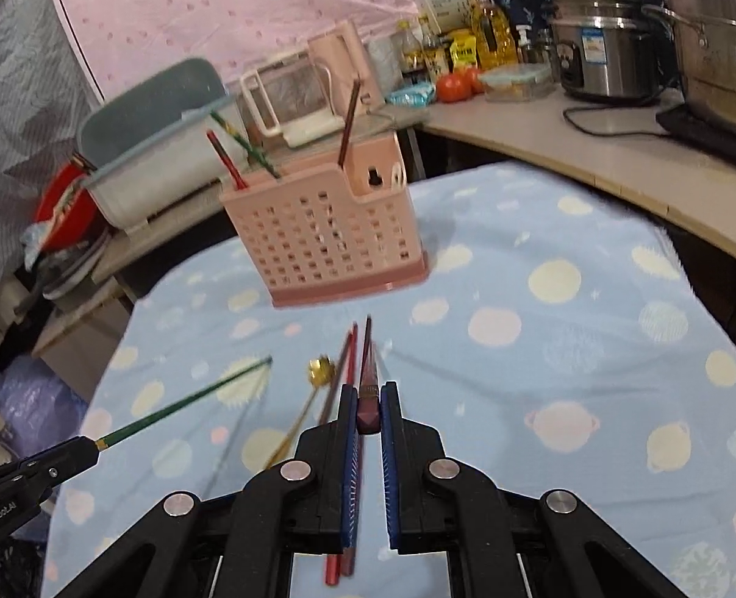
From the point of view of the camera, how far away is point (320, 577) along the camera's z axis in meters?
0.188

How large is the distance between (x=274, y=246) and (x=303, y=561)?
29.6cm

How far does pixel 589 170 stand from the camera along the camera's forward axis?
416 millimetres

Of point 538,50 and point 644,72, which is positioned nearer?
point 644,72

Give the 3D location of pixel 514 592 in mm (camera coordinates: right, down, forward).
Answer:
(22, 44, 41)

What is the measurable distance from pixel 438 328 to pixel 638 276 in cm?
20.4

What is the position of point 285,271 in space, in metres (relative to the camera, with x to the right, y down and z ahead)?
(-0.089, -0.030, 0.403)

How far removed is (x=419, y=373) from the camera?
11.79 inches

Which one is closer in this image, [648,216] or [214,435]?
[214,435]

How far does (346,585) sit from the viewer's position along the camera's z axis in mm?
180

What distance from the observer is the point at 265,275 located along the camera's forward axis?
0.414 meters

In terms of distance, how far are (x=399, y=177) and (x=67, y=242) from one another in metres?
0.875

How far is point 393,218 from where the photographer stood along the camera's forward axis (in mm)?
357

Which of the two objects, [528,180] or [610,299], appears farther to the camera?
[528,180]

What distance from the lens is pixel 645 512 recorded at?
153mm

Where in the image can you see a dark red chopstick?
(368,353)

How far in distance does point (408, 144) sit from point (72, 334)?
3.074 ft

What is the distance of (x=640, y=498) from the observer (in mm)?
161
